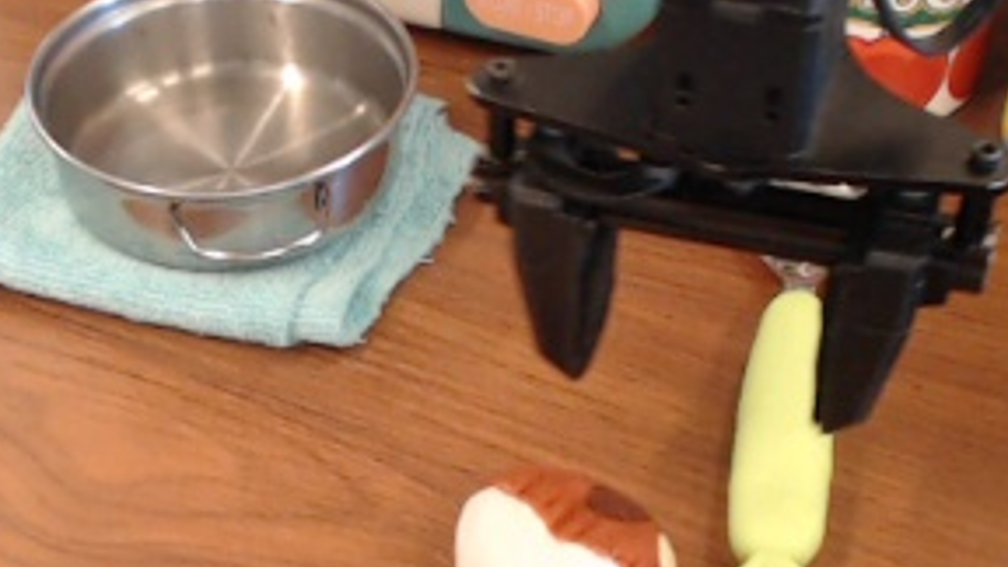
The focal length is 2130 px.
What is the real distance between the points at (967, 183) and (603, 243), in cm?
8.2
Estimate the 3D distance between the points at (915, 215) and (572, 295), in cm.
6.9
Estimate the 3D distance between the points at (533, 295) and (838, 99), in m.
0.071
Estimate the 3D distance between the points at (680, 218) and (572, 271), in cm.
2.3
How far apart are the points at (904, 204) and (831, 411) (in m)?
0.049
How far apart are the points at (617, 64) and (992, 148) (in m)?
0.072
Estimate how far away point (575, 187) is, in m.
0.411
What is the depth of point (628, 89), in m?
0.401
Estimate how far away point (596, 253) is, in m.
0.432
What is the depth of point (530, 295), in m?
0.426
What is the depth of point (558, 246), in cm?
41.4
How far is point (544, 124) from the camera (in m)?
0.412
